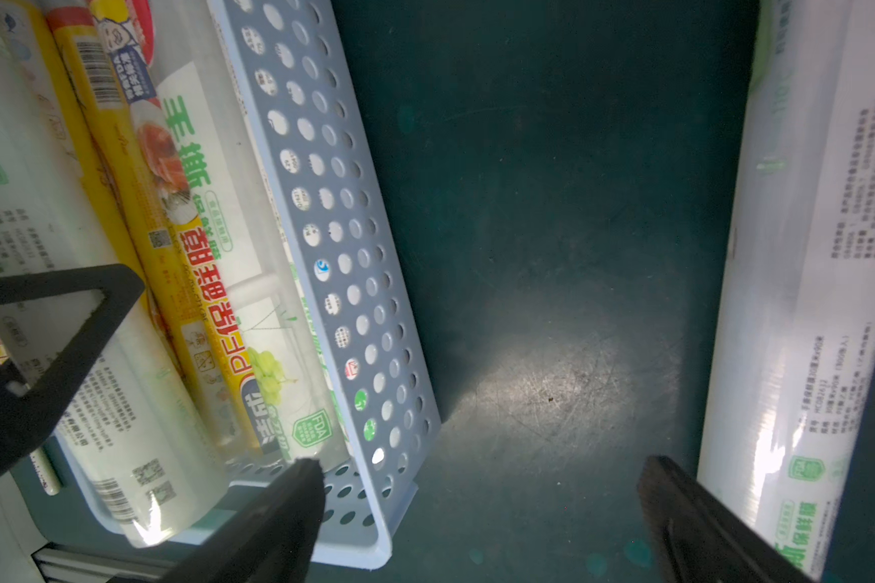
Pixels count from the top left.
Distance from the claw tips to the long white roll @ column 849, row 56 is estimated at 16.6 cm.
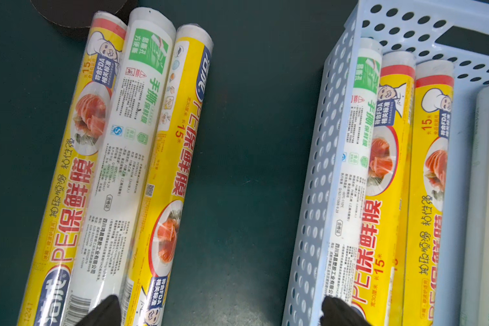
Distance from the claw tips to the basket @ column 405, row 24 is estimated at 26.1 cm.
